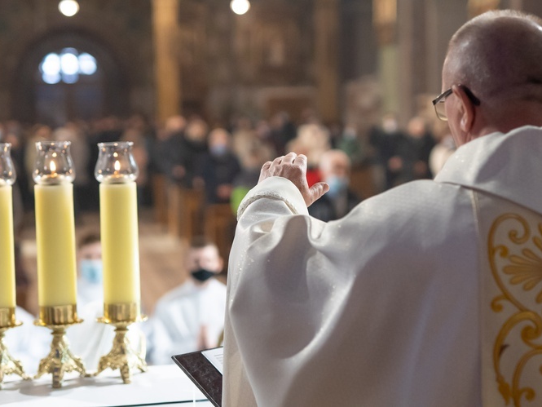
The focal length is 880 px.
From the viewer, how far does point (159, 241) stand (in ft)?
43.8

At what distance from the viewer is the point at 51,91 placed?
23987 mm

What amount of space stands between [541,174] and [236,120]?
64.6 feet

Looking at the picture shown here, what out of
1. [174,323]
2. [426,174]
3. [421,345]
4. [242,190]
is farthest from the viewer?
[426,174]

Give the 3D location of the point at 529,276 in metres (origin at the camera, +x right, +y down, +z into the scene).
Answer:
(0.46, 0.13, 1.58)

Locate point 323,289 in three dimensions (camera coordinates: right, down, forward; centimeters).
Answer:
(9, 15, 158)

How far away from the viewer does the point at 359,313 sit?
60.6 inches

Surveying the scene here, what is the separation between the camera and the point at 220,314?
6.98 m

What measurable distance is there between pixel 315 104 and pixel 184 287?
1766 centimetres

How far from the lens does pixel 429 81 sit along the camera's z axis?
18.3 metres

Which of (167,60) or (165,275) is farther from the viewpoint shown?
(167,60)

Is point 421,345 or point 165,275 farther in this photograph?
point 165,275

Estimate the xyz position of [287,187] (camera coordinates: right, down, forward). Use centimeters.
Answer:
(3, -3, 183)

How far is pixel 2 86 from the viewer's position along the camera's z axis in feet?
75.2

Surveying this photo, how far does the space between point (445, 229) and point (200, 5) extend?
2218cm

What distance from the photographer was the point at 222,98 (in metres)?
23.6

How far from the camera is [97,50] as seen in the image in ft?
78.1

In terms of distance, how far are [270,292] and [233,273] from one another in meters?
0.11

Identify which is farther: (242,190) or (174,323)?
(242,190)

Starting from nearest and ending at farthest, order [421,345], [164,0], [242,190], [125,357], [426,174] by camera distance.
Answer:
[421,345], [125,357], [242,190], [426,174], [164,0]

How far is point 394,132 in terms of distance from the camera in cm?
1641

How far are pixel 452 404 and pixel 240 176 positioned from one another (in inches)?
383

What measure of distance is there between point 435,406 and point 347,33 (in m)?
22.9
